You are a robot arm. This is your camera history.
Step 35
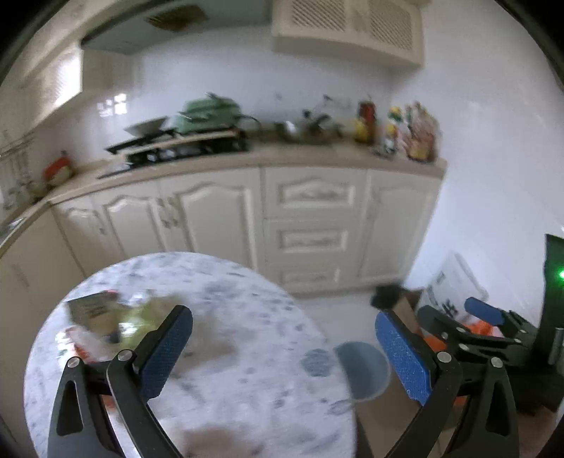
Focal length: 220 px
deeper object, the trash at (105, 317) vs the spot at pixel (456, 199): the spot at pixel (456, 199)
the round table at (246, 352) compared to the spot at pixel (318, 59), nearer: the round table at (246, 352)
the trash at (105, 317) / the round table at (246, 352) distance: 19 cm
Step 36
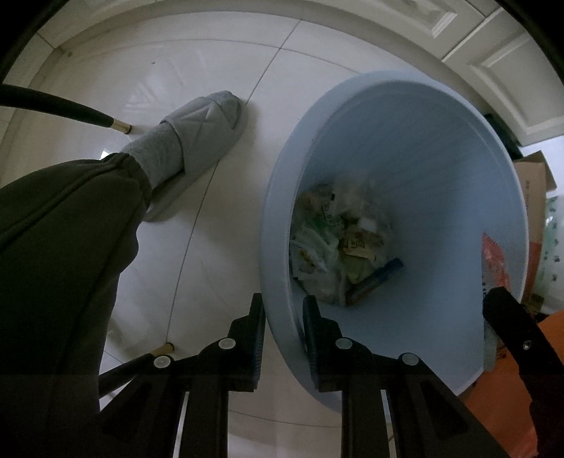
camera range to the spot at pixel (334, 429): 27 cm
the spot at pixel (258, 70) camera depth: 26 cm
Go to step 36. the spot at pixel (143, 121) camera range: 25 cm
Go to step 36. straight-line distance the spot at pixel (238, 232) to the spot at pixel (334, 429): 35 cm
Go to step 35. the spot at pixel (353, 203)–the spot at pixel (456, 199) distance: 47 cm
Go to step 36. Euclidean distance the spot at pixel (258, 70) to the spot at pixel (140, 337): 42 cm
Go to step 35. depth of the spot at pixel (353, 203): 86 cm
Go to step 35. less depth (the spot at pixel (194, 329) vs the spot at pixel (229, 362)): the spot at pixel (229, 362)
